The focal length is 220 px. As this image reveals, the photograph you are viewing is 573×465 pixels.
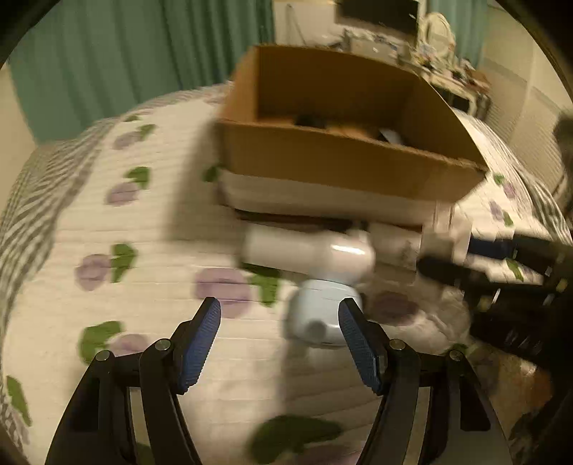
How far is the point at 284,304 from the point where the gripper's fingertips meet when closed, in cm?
3.4

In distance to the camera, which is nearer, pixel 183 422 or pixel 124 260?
pixel 183 422

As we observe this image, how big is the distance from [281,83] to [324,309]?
0.268 meters

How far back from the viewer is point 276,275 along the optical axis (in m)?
0.178

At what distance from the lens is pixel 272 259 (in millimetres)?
166

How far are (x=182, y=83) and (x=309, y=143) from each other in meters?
2.243

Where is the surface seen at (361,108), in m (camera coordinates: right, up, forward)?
(0.119, 0.195, 0.255)

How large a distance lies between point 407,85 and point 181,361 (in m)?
0.362

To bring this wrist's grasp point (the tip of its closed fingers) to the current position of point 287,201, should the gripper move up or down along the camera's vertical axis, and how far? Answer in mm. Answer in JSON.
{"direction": "up", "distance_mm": 68}

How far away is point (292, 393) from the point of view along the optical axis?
0.114 meters

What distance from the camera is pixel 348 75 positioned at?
0.688ft

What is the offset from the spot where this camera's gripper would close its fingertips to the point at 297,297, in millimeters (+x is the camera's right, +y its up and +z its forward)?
(14, -3, 25)

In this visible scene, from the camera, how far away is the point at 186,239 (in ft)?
0.607

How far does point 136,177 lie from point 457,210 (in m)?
0.408

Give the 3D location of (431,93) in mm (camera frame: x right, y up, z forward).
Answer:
(186, 184, 170)

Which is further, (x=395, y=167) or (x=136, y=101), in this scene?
(x=136, y=101)

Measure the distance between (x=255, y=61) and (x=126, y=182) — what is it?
0.213m

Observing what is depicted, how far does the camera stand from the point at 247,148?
0.399 ft

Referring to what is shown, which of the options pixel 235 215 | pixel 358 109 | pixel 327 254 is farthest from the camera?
pixel 358 109

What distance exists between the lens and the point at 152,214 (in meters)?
0.197

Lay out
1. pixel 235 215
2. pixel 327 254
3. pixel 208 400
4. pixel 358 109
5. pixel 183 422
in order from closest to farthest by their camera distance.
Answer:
1. pixel 183 422
2. pixel 208 400
3. pixel 327 254
4. pixel 235 215
5. pixel 358 109

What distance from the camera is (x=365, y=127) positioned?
0.269 meters

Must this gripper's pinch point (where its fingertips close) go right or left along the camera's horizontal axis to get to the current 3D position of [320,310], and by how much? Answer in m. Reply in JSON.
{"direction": "right", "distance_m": 0.028}

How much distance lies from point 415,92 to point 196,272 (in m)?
0.340

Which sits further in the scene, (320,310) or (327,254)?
(327,254)

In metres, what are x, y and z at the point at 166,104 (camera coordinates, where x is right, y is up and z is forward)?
(-0.215, 0.272, 0.322)

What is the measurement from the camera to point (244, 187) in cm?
15.6
